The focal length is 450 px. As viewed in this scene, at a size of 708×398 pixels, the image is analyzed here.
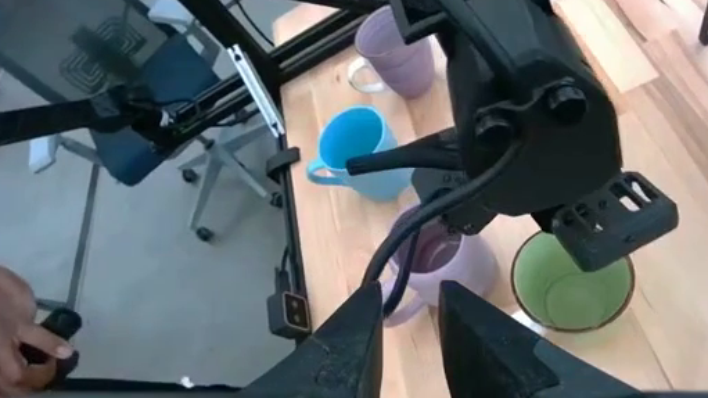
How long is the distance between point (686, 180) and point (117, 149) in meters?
1.587

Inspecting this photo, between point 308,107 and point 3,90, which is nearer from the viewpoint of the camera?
point 308,107

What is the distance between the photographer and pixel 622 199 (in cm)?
23.3

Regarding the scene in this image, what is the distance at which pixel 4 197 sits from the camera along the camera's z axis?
3.170 metres

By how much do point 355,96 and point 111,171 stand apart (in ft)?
3.775

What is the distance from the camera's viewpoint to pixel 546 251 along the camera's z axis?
37.4 centimetres

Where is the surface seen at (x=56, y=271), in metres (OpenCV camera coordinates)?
(-1.603, 0.390, 2.452)

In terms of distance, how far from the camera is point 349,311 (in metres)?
0.087

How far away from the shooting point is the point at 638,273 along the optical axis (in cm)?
40.3

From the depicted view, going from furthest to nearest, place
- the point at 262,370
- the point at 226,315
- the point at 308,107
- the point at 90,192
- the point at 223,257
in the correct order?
1. the point at 90,192
2. the point at 223,257
3. the point at 226,315
4. the point at 262,370
5. the point at 308,107

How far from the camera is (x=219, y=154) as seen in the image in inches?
76.95

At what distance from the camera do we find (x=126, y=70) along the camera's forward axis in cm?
175.9

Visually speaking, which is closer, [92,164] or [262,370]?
[262,370]

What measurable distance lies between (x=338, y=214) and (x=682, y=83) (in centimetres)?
42.0

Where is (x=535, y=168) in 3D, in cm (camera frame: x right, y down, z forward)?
(7.3, -1.2, 17.9)

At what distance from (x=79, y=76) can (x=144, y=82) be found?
209 millimetres

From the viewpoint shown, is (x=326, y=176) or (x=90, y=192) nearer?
(x=326, y=176)

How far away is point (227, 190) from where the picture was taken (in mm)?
2055

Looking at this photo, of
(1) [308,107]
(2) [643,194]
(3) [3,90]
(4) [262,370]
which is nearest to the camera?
(2) [643,194]

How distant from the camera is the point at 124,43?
1.731 meters

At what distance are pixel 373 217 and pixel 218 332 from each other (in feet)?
4.424

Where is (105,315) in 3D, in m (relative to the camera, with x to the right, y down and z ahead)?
(-1.145, 0.540, 2.089)

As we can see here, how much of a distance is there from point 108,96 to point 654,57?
803 millimetres
